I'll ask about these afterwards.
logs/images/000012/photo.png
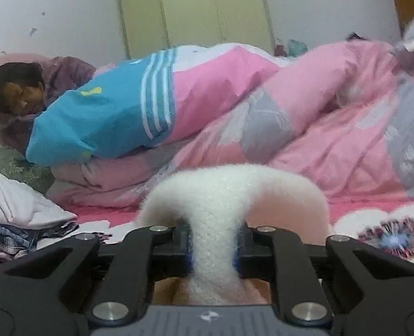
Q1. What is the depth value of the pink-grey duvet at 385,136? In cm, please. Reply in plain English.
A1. Maybe 61.5 centimeters.

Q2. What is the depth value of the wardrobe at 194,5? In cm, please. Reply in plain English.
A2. 235.7 centimeters or so.

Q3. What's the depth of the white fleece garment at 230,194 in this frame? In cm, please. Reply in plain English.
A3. 11.7 centimeters from the camera.

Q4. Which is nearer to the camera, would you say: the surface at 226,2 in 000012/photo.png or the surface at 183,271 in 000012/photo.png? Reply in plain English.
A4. The surface at 183,271 in 000012/photo.png is nearer.

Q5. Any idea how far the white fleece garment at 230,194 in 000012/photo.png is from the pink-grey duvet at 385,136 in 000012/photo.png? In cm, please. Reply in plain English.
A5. ~61.5 centimeters

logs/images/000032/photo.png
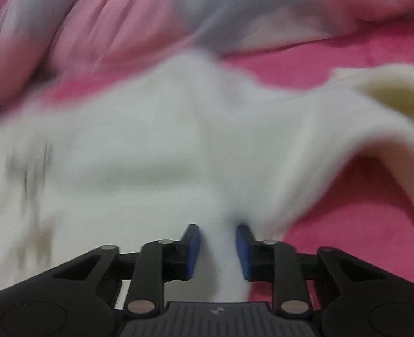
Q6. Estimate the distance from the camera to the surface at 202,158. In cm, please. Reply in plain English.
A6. Estimated at 16.2 centimeters.

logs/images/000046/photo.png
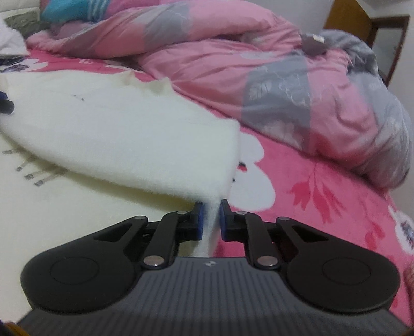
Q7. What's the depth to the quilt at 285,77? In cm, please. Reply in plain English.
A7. It's roughly 34.3 centimeters from the lens.

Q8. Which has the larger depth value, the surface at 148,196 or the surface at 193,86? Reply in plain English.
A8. Looks like the surface at 193,86.

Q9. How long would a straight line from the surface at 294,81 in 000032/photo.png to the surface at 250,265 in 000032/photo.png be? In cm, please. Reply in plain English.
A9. Estimated: 17.0 centimeters.

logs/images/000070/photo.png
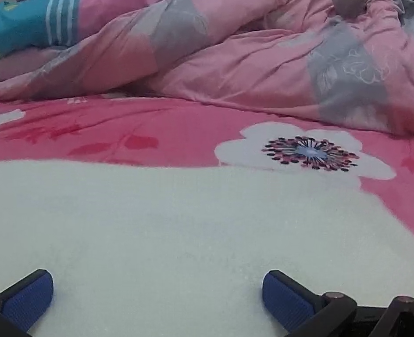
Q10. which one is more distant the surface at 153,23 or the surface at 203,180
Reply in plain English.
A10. The surface at 153,23 is farther.

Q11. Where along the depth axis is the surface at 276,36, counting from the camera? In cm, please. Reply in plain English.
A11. Approximately 72.5 centimeters.

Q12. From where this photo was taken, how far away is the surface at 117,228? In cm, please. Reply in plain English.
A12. 18.3 centimeters.

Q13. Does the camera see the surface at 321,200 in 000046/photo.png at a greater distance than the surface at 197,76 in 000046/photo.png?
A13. no

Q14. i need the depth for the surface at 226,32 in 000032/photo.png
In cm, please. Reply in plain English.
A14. That's 22.6 centimeters.

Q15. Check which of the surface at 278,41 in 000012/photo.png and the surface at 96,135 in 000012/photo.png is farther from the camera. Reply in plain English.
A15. The surface at 278,41 in 000012/photo.png, it's more distant.

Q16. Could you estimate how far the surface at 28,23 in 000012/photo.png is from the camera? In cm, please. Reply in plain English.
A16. Its depth is about 154.9 centimeters.

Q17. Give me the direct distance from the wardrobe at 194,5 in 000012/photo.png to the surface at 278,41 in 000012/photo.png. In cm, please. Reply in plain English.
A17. About 77.7 centimeters, straight-line.

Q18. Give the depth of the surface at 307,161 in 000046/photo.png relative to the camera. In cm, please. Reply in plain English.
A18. Looks like 34.4 centimeters.

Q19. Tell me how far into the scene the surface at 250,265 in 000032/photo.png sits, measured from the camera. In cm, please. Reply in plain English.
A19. It's roughly 9.2 centimeters from the lens.

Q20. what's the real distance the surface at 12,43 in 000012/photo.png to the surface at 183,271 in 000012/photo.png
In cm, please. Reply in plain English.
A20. 180.0 centimeters or so.

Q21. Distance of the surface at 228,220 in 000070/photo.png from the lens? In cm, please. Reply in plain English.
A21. It's 19.9 centimeters away.

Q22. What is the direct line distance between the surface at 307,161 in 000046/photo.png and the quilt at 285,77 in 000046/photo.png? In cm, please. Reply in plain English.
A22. Straight line: 17.6 centimeters.

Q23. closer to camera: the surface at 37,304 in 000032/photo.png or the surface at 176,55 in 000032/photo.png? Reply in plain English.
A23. The surface at 37,304 in 000032/photo.png is nearer.

